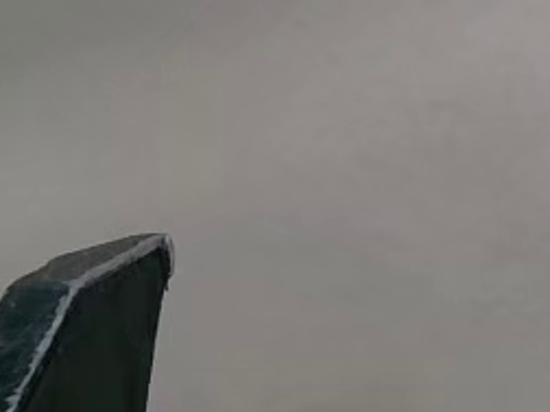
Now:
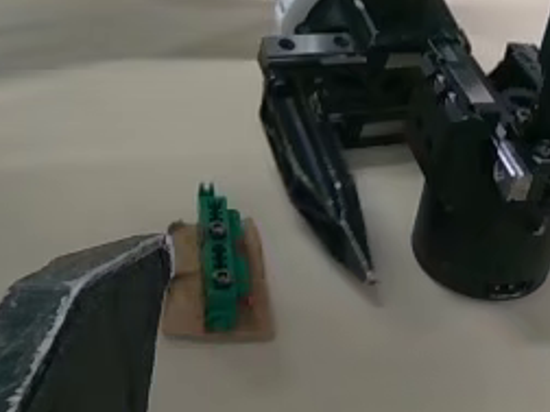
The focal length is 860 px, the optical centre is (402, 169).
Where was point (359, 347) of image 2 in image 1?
out of view
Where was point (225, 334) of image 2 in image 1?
out of view
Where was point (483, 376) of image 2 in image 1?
out of view
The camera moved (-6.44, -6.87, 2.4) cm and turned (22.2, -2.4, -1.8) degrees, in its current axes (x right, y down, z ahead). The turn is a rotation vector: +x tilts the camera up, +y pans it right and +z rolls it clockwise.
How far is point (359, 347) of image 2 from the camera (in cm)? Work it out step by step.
Same point in image 1: out of view, so can't triangulate
Depth ≈ 24.1 cm
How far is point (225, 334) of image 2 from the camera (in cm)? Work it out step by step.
Same point in image 1: out of view, so can't triangulate
Depth ≈ 23.7 cm
